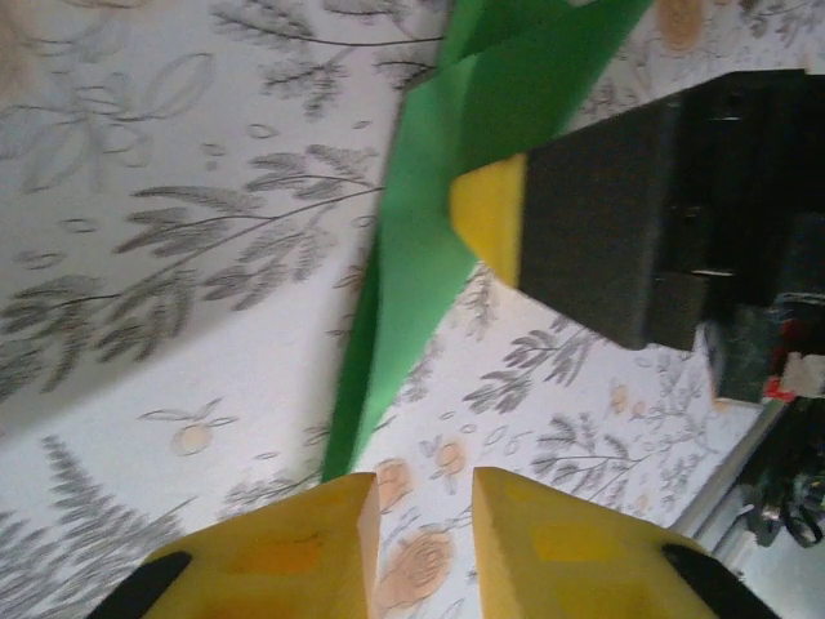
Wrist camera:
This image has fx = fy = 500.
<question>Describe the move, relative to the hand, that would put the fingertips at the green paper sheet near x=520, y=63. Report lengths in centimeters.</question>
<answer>right by 3.3 / up by 7.3 / forward by 11.9</answer>
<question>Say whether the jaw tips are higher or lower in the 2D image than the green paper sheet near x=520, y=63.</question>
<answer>lower</answer>
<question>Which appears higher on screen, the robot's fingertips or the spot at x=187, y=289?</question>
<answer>the spot at x=187, y=289</answer>
